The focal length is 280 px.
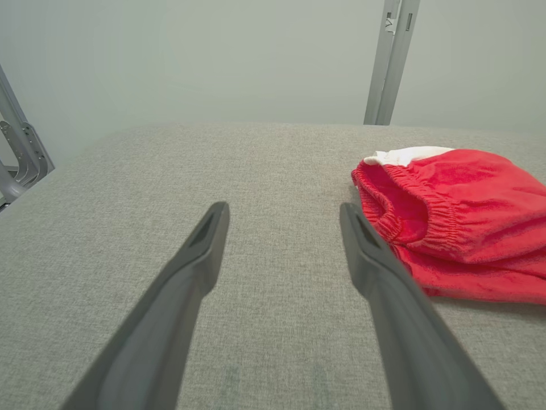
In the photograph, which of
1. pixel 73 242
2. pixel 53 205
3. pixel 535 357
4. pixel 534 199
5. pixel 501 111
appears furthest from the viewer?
pixel 501 111

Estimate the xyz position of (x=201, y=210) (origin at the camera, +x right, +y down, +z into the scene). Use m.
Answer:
(-0.066, 0.005, 0.262)

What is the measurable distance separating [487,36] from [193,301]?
0.828 metres

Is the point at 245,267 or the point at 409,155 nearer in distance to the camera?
the point at 245,267

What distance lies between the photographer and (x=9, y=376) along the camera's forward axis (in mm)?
160

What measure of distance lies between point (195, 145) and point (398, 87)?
0.560 metres

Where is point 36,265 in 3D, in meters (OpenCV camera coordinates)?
(-0.191, 0.049, 0.222)

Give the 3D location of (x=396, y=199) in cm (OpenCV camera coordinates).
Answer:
(9.8, -0.5, 21.5)

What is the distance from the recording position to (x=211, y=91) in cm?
70.9

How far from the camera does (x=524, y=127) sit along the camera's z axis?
0.702 meters

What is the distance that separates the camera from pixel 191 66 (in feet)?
2.210

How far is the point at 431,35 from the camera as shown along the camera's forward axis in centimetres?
59.7

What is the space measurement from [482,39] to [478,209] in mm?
658

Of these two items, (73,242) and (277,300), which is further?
(73,242)

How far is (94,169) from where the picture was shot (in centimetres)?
33.9

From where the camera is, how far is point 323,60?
64.4 centimetres

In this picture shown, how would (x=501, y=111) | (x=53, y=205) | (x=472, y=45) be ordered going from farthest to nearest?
(x=501, y=111) → (x=472, y=45) → (x=53, y=205)

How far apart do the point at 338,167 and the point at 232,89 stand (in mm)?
497

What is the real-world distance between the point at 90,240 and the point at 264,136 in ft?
0.801

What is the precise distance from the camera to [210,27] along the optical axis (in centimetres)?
61.7

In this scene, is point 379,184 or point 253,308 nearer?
point 253,308

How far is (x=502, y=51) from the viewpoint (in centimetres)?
60.1

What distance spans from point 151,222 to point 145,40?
1.959 feet
